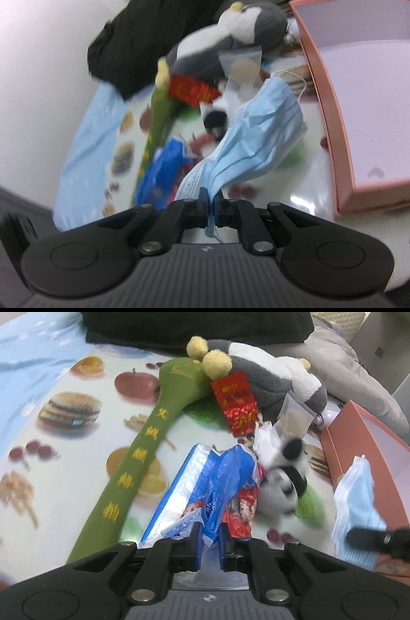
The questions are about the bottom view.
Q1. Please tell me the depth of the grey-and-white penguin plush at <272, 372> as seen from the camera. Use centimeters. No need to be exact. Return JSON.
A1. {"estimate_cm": 35}

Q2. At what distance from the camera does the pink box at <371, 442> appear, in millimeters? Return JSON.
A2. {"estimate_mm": 312}

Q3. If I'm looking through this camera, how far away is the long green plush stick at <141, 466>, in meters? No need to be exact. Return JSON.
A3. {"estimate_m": 0.23}

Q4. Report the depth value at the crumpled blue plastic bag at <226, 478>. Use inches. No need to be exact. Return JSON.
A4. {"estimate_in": 7}

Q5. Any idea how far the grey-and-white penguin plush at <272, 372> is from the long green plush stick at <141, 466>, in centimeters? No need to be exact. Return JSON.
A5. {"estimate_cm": 27}

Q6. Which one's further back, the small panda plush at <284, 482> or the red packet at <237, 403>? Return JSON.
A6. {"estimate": "red packet"}

